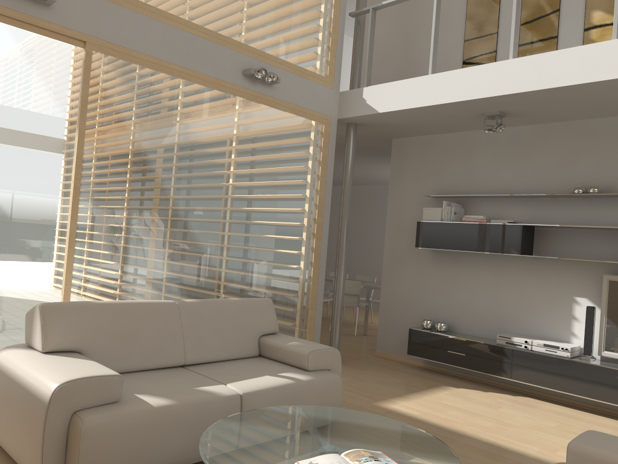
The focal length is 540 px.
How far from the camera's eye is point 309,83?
558 cm

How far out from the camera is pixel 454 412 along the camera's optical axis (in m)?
4.45

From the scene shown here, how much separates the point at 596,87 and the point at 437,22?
5.51 ft

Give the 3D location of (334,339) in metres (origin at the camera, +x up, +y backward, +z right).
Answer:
(-1.20, -5.96, 0.29)

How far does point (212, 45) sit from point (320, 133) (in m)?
1.52

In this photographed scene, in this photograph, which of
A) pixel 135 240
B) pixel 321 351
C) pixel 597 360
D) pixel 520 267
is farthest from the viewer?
pixel 520 267

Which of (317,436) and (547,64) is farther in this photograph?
(547,64)

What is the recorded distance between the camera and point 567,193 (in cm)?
519

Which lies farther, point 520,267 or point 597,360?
point 520,267

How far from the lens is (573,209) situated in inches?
203

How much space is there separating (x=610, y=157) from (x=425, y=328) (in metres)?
2.53

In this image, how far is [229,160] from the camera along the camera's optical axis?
488 centimetres

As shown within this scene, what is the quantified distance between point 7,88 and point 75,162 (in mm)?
640

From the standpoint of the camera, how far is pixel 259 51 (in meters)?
5.08

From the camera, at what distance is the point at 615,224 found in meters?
4.88

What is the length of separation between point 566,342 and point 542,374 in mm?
426

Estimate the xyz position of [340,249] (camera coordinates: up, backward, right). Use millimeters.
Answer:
(-199, -5991, 348)

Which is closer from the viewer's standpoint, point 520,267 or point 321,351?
point 321,351

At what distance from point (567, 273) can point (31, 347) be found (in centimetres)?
458

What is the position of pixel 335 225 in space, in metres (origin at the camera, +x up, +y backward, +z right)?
(0.15, -12.38, 0.62)

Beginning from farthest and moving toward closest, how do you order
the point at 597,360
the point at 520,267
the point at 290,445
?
1. the point at 520,267
2. the point at 597,360
3. the point at 290,445

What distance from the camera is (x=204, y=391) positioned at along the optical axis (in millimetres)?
3033

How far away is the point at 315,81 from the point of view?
222 inches
